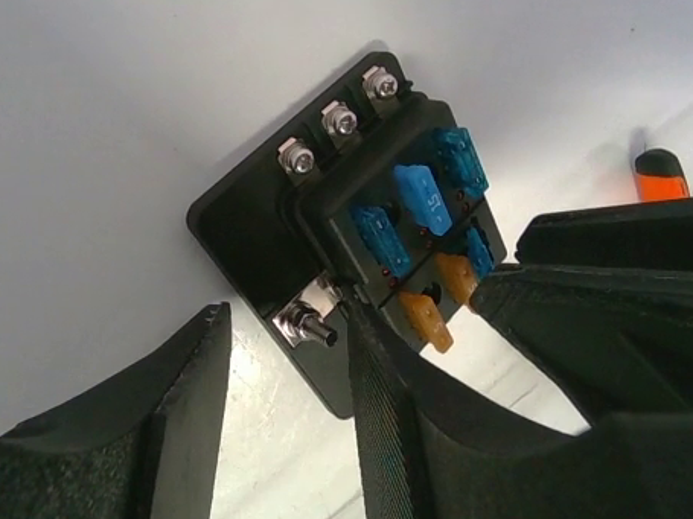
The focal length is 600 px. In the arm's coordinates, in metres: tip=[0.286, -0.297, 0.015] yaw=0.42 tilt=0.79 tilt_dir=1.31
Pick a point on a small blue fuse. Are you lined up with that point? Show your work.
Small blue fuse: pixel (456, 148)
Spot straight below the gripper: (254, 303)
Gap right in the image ≈ 0.044 m
Gap up in the image ≈ 0.040 m
Image right, in the arm's axes = (cos(yaw), sin(yaw)) = (cos(0.42), sin(0.42)) = (0.913, 0.408)
Image up, in the arm's axes = (-sin(yaw), cos(yaw)) = (-0.408, 0.913)
Move = gap right · image right + gap up · image up = 0.044 · (0.913, 0.408) + 0.040 · (-0.408, 0.913) = (0.024, 0.054) m
New position = tip + move = (0.286, -0.297) + (0.024, 0.054) = (0.310, -0.243) m
Distance to move = √(0.024² + 0.054²) = 0.059 m
Lined up (within 0.02 m)? 0.059 ≥ 0.02, so no
